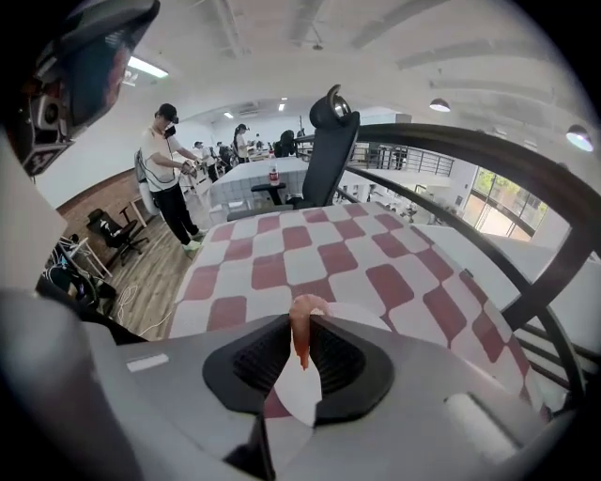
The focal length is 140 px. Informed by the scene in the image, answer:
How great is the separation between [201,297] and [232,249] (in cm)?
13.2

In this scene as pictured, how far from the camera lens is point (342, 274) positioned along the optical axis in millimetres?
243

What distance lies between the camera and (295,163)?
1241mm

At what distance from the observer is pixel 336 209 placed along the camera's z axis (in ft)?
1.447

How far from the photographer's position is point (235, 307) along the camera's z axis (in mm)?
204

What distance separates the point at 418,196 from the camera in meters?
0.380

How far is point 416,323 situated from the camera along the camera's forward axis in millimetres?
156

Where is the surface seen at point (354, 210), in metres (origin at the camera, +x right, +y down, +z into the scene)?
(0.171, -0.104, 0.427)

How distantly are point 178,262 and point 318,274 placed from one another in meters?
1.847

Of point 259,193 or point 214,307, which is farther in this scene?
point 259,193

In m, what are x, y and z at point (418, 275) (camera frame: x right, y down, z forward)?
(0.222, 0.060, 0.219)

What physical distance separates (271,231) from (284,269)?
135 millimetres

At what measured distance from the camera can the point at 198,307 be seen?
201mm

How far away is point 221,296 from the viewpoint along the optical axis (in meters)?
0.221

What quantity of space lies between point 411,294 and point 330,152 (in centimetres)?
59.1

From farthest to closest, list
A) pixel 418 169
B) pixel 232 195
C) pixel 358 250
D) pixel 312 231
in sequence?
pixel 418 169, pixel 232 195, pixel 312 231, pixel 358 250

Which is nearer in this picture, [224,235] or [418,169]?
[224,235]

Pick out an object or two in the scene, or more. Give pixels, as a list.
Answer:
- pink shrimp (300, 332)
- small white plate (357, 318)
